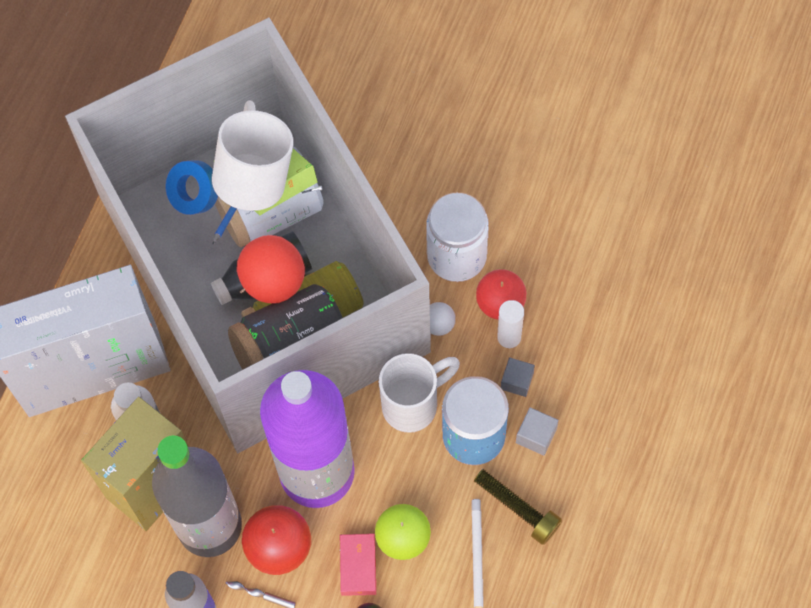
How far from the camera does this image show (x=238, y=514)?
2043 millimetres

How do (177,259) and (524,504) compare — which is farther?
(177,259)

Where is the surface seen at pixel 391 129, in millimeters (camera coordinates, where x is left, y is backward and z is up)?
(18, -2259, 220)

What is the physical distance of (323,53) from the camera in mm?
2301

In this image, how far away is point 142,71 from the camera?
10.947 feet

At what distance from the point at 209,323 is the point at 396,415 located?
10.62 inches

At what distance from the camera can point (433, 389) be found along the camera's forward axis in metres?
2.035

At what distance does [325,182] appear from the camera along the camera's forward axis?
220.4 centimetres

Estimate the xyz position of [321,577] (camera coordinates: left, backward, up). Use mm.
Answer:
(96, -2051, -313)

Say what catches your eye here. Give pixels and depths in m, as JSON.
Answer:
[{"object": "can", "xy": [475, 420], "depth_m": 2.000}, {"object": "bottle", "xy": [187, 591], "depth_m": 1.905}]

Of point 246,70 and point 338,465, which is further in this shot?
point 246,70

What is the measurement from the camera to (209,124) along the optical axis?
2194mm

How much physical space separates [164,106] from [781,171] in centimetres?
76.3

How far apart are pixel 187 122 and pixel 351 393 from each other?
0.384m

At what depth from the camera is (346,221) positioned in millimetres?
2198

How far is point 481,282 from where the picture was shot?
7.000 ft

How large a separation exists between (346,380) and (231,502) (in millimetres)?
207

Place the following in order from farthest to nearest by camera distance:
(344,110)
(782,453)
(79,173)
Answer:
(79,173)
(344,110)
(782,453)
